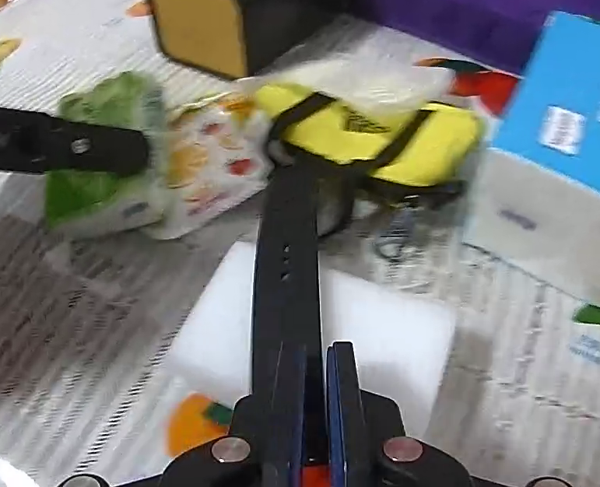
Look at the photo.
Question: Can you tell how far the spot at (124, 470) is from the camera? Tell me briefly.
Answer: Roughly 146 mm.

Question: What is the distance between the camera and the spot at (20, 282)? Tell me briefly.
Answer: Around 193 mm.

Question: Find a black strap. Give the pixel, then the depth in millimetres.
Answer: (285, 264), 153 mm

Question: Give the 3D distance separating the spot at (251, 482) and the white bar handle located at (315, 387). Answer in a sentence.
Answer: I can't spot any white bar handle.

Question: Find the yellow pouch. Give the pixel, then the depth in millimetres.
Answer: (383, 138), 215 mm

Question: Depth of the white foam block located at (367, 326) from the viewer? Tell me briefly.
Answer: Looks like 143 mm.

Question: Now find how far the blue tissue box located at (593, 138) is from the spot at (379, 425). Tell me briefly.
Answer: Estimated: 141 mm.

